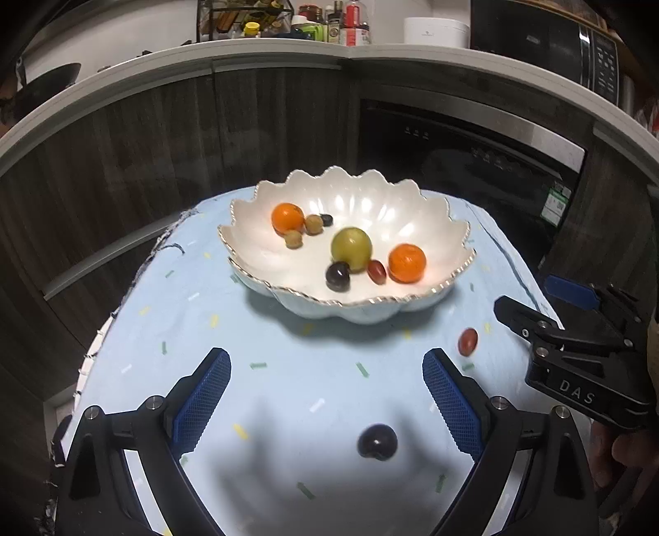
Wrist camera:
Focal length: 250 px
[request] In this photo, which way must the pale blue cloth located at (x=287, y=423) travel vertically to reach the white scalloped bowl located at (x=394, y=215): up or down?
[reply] up
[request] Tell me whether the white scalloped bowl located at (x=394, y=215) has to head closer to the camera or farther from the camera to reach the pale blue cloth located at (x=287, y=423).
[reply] closer
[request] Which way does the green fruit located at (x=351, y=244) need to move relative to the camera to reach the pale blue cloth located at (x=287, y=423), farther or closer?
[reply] closer
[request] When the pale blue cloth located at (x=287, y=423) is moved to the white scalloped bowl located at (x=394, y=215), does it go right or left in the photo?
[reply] right
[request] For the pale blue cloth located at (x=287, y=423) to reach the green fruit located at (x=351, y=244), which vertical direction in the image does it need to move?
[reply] up
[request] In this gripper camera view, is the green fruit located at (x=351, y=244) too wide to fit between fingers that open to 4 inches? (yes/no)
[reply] No
